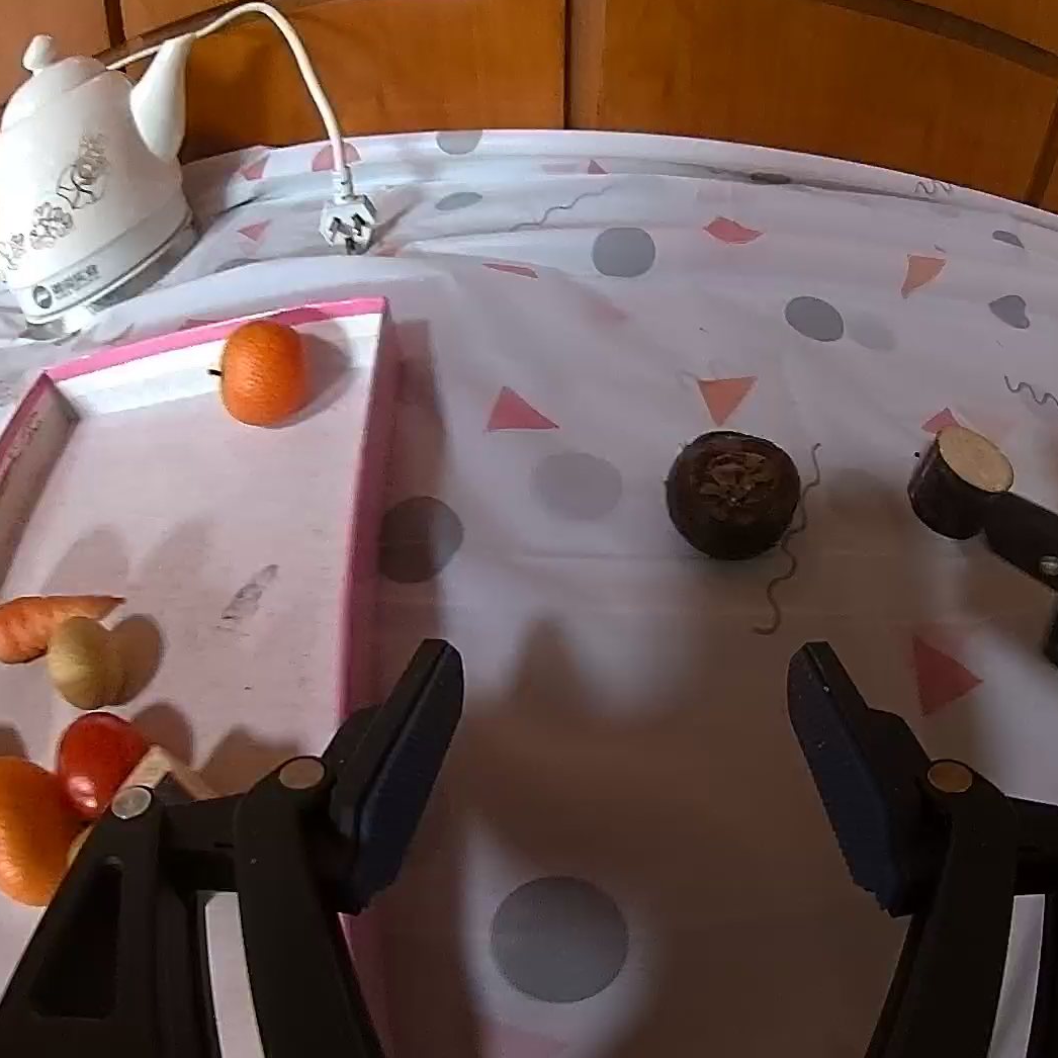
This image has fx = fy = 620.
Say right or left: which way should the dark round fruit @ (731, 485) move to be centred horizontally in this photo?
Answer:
left
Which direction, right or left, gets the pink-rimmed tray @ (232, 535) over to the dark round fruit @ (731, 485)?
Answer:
right
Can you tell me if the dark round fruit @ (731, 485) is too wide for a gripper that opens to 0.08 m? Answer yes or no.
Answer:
no
